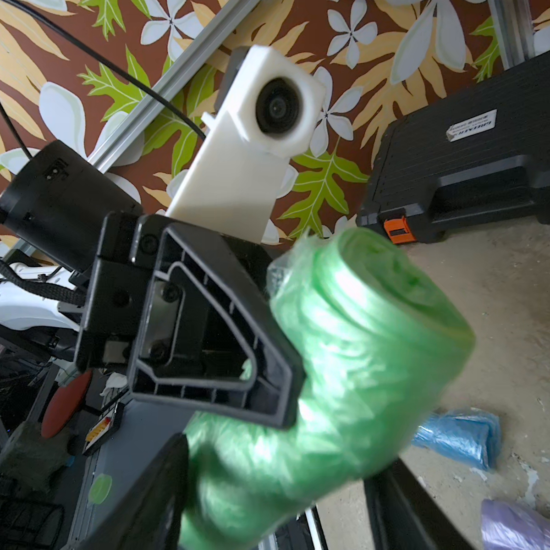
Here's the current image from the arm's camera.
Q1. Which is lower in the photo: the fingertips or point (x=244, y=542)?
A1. point (x=244, y=542)

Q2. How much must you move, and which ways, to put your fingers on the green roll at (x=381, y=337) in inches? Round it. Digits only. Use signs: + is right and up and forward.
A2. [1, 2, -1]

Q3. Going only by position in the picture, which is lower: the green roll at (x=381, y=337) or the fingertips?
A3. the fingertips

